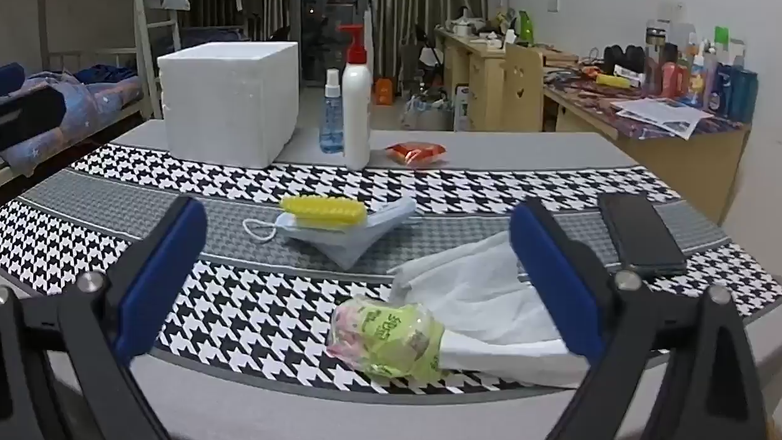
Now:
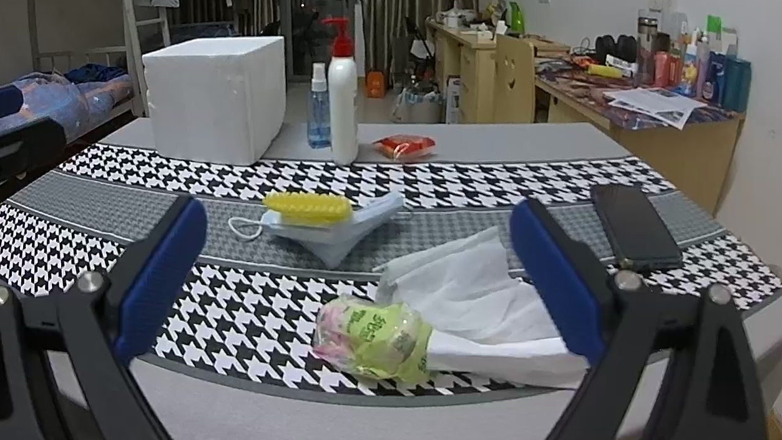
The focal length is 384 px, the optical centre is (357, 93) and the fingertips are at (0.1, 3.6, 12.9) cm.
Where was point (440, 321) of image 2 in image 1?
[453, 321]
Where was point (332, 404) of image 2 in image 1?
[345, 401]
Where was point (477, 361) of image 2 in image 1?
[488, 360]
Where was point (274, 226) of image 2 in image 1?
[288, 229]
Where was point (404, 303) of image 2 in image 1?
[418, 303]
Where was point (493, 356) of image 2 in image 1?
[504, 356]
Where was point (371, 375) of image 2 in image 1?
[384, 373]
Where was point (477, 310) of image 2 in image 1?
[488, 311]
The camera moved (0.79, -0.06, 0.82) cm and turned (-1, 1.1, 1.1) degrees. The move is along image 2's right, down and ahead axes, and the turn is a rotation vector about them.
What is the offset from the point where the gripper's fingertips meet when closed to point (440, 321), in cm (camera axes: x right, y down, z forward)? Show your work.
In image 1: (453, 321)
Lens distortion: too large to triangulate
Estimated depth ≈ 21.1 cm
Right of the camera ≈ 5.4 cm
Down from the camera ≈ 14.7 cm
From the fingertips = (right, down, depth) − fingertips = (5.4, 14.7, 21.1) − (0.1, 3.6, 12.9) = (5.3, 11.1, 8.2) cm
Would closing now pinch that exact spot? no
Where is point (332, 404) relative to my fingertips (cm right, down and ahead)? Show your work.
In image 1: (345, 401)
Lens distortion: too large to triangulate
Estimated depth ≈ 17.6 cm
Right of the camera ≈ -1.5 cm
Down from the camera ≈ 18.9 cm
From the fingertips = (right, down, depth) − fingertips = (-1.5, 18.9, 17.6) − (0.1, 3.6, 12.9) = (-1.6, 15.3, 4.7) cm
Would closing now pinch that exact spot? no
